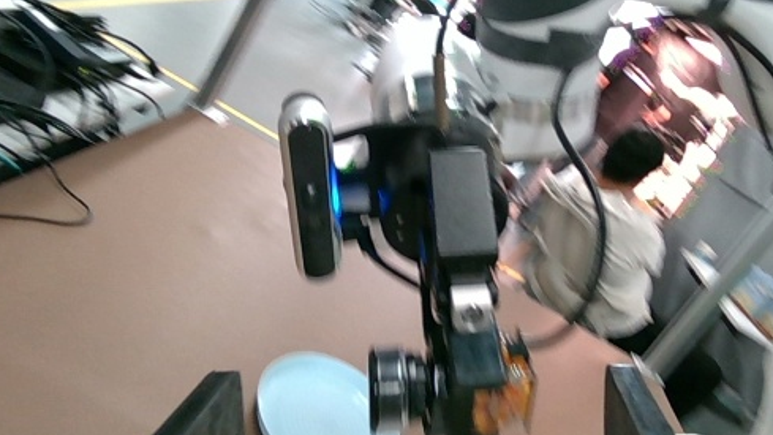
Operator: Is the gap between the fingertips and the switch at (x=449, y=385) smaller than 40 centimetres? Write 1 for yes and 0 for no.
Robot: 1
